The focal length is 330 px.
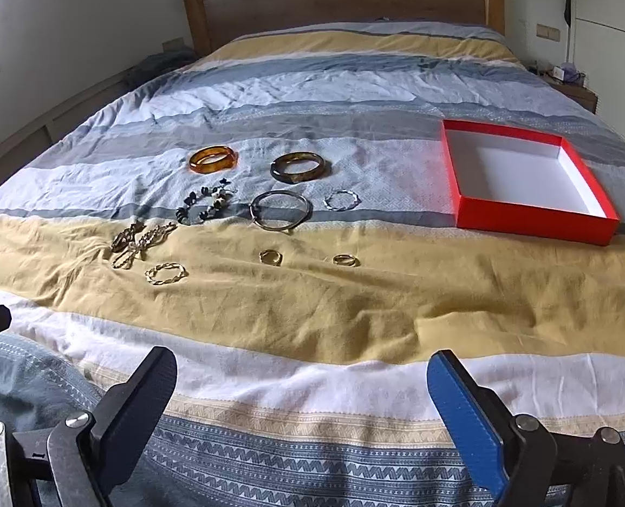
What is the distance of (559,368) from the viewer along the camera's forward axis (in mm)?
180

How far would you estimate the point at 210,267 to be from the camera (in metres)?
0.309

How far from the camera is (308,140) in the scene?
507 mm

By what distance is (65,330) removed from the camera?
27.1 centimetres

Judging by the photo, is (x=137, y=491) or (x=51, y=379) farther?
(x=51, y=379)

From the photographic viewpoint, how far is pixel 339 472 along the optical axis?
16.8 cm

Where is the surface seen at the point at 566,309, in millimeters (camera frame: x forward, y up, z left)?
(226, -47, -221)

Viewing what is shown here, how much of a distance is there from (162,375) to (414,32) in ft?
5.457

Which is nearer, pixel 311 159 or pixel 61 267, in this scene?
pixel 61 267

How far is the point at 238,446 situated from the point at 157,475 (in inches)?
2.54

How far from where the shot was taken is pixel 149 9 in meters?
1.565

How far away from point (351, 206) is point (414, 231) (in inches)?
3.14

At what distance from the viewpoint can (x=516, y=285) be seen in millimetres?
248

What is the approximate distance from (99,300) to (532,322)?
0.407 metres

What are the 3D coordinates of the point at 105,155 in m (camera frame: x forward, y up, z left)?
(0.634, 0.227, 0.469)

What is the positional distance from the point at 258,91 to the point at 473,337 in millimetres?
846

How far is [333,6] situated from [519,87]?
121.8 cm

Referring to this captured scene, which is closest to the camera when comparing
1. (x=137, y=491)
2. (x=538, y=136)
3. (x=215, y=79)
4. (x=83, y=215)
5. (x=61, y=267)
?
(x=137, y=491)

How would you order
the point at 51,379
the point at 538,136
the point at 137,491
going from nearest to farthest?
the point at 137,491, the point at 51,379, the point at 538,136

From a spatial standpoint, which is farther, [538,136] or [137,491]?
[538,136]

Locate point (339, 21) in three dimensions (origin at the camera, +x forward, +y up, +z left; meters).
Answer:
(1.520, 1.284, -0.161)

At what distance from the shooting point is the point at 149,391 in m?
0.082

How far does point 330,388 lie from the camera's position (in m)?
0.205
